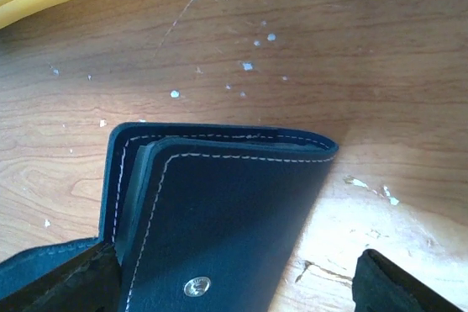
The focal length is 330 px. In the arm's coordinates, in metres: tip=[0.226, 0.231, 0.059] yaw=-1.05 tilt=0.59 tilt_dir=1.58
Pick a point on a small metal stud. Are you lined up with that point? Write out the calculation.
Small metal stud: at (192, 286)
Spot straight below the gripper: (267, 235)
Offset right in the image: about -0.016 m
Offset up in the image: about -0.012 m
Image right, in the arm's axes = (cos(yaw), sin(yaw)) = (cos(-1.05), sin(-1.05)) = (0.498, -0.867)
Image up, in the arm's axes = (-sin(yaw), cos(yaw)) = (0.867, 0.498)
Move = offset right * image right + offset up * image up = -0.016 * (0.498, -0.867) + (-0.012) * (0.867, 0.498) = (-0.018, 0.008) m
New position = tip + move = (0.226, 0.231) + (-0.018, 0.008) = (0.208, 0.239) m
Length of the move = sqrt((-0.018)^2 + 0.008^2) = 0.01970 m
Lined up (within 0.02 m)? 0.01970 < 0.02, so yes
